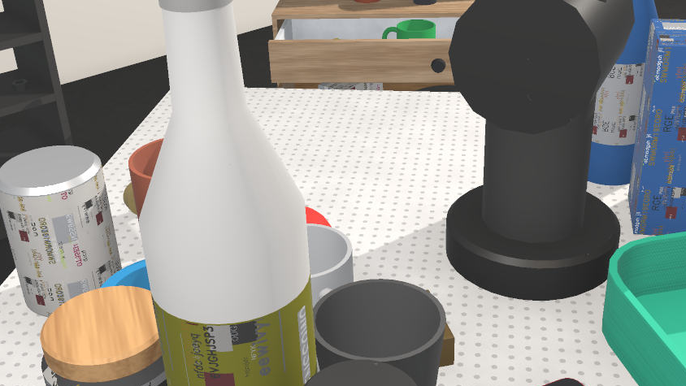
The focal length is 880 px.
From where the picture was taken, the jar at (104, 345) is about 0.450 metres away.
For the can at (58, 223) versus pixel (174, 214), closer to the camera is pixel (174, 214).
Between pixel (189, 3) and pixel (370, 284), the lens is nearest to pixel (189, 3).
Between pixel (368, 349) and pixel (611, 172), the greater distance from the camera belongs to pixel (611, 172).
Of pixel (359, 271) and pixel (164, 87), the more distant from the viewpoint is pixel (164, 87).
